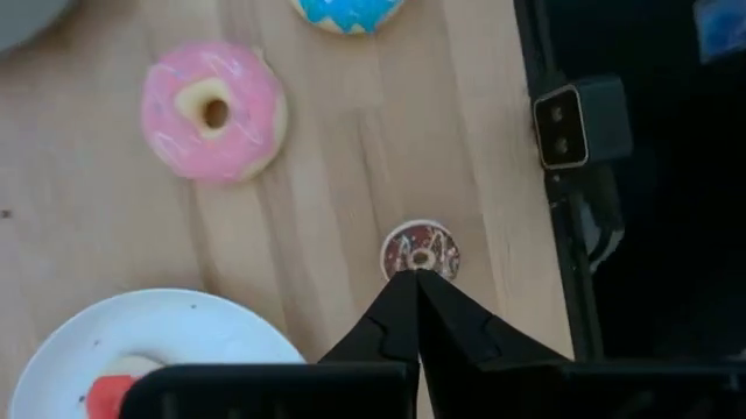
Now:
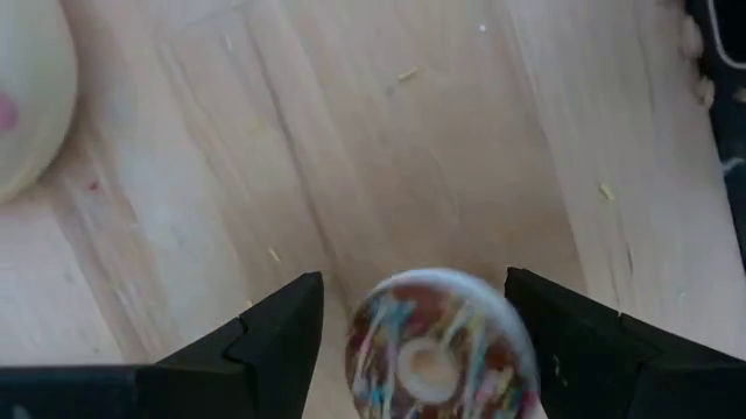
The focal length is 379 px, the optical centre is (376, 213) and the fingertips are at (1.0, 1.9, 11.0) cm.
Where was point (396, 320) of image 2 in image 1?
[409, 242]
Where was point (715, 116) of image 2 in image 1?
[546, 183]
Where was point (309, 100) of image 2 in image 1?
[379, 158]
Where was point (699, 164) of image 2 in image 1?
[541, 204]
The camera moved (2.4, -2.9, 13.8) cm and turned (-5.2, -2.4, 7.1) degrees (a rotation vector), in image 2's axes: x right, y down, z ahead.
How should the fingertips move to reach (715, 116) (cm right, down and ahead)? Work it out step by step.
Match in image 1: (546, 183)
Lens distortion: small
With the camera's turn undone = (546, 183) rotated by (5.2, 2.4, -7.1) degrees = (561, 125)
Disparity in x = 561 - 715 = -154 px
Pixels from centre = 561 - 376 = 185 px
Depth = (focal length * move right - pixels from centre * move ahead) / disparity = (379 * 2.4 - 185 * 13.8) / (-154) = (909.6 - 2553) / (-154) = -1643.4 / (-154) = 10.7 cm
Right of the camera = (x - centre x) * depth / focal length = (715 - 376) * 10.7 / 379 = 9.6 cm
Down from the camera = (y - centre y) * depth / focal length = (116 - 213) * 10.7 / 379 = -2.7 cm
From the fingertips = (right, down, depth) - fingertips = (9.6, -2.7, 10.7) - (1.0, 1.9, 11.0) = (8.6, -4.6, -0.3) cm
Between the fingers? no
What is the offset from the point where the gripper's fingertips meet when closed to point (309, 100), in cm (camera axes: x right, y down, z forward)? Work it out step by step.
Match in image 1: (379, 158)
Lens distortion: small
With the camera's turn undone = (379, 158) rotated by (5.2, 2.4, -7.1) degrees = (386, 121)
Disparity in x = 386 - 309 = 77 px
Pixels from centre = 386 - 376 = 10 px
Depth = (focal length * move right - pixels from centre * move ahead) / disparity = (379 * 2.4 - 10 * 13.8) / 77 = (909.6 - 138) / 77 = 771.6 / 77 = 10.0 cm
Right of the camera = (x - centre x) * depth / focal length = (309 - 376) * 10.0 / 379 = -1.8 cm
Down from the camera = (y - centre y) * depth / focal length = (100 - 213) * 10.0 / 379 = -3.0 cm
From the fingertips = (right, down, depth) - fingertips = (-1.8, -3.0, 10.0) - (1.0, 1.9, 11.0) = (-2.8, -4.9, -1.0) cm
Between the fingers? no
